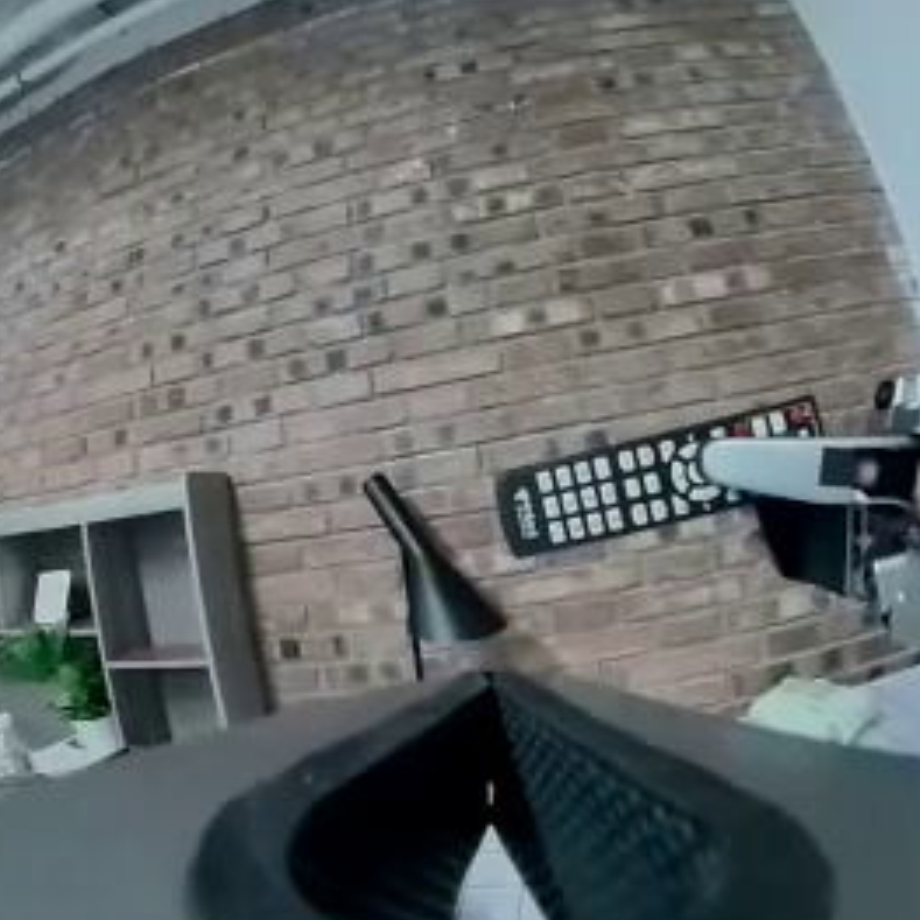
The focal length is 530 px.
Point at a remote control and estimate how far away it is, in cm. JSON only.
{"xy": [631, 487], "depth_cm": 26.9}
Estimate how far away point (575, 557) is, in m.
0.877
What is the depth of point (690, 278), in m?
0.915
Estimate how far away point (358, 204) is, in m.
1.013
